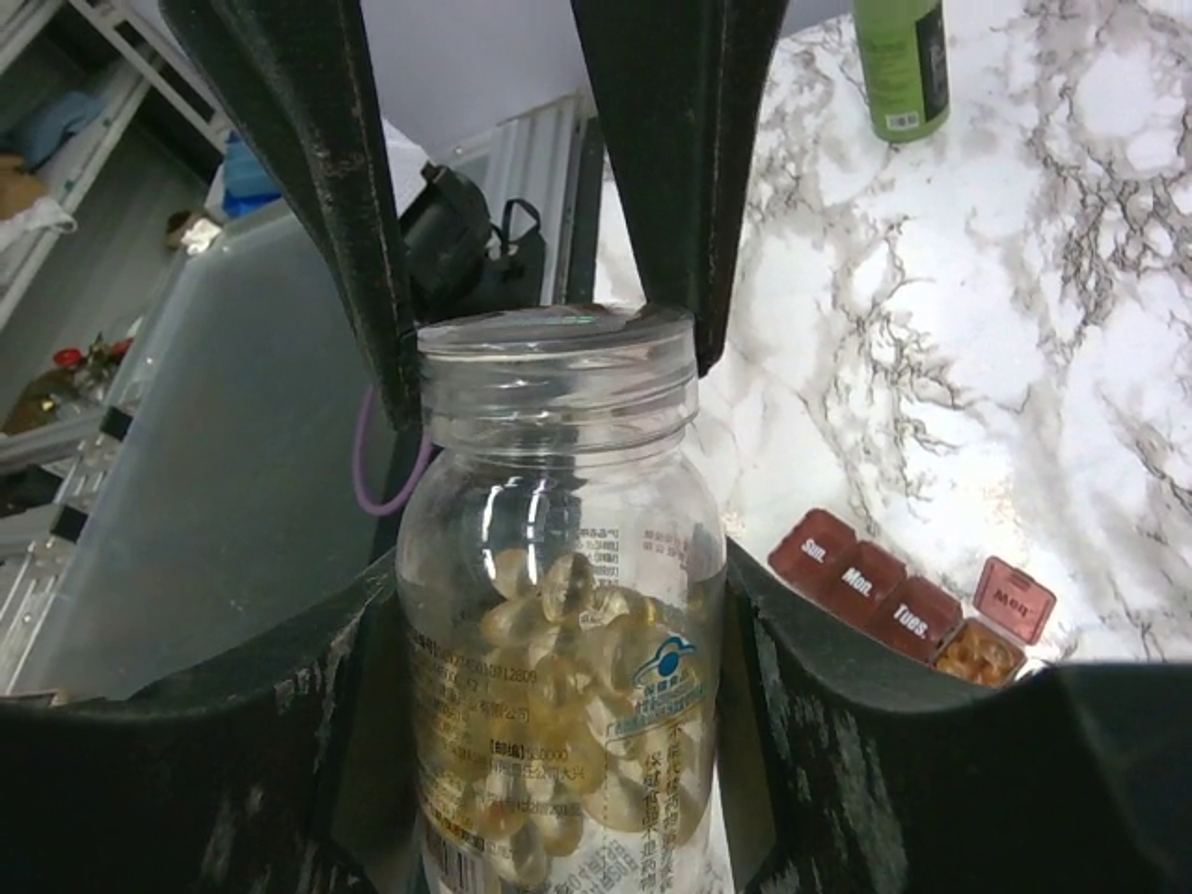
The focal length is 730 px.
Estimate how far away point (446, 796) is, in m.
0.102
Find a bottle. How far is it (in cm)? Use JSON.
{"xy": [561, 541], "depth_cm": 9.3}
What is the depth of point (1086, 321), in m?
0.374
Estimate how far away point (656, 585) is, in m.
0.097
